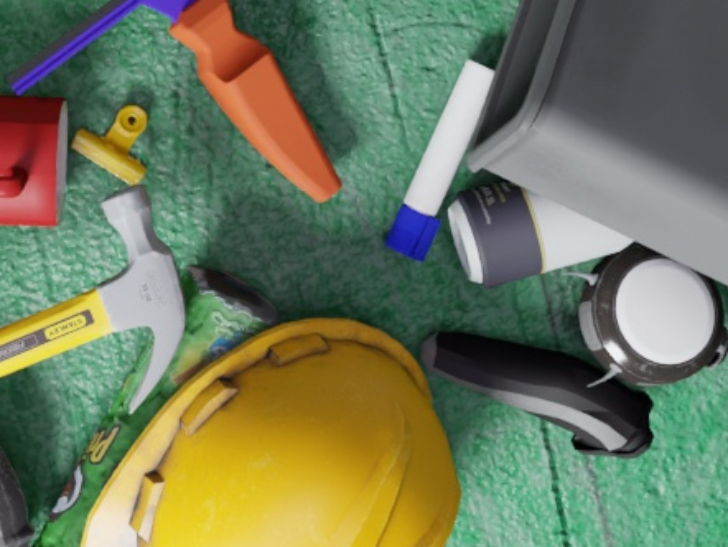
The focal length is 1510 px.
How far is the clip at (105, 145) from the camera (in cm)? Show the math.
Edge pixels: (126, 104), (126, 183)
Actual span ≈ 5.2 cm
Span in pixels = 183 - 104 = 79 px
Distance from the camera = focal length × actual span / span in pixels = 1510 × 5.2 / 79 = 99.4 cm
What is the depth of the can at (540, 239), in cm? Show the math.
Edge pixels: (469, 280), (632, 239)
Actual span ≈ 10.9 cm
Span in pixels = √((632 - 469)² + (280 - 239)²) = 168 px
Distance from the camera = focal length × actual span / span in pixels = 1510 × 10.9 / 168 = 98.0 cm
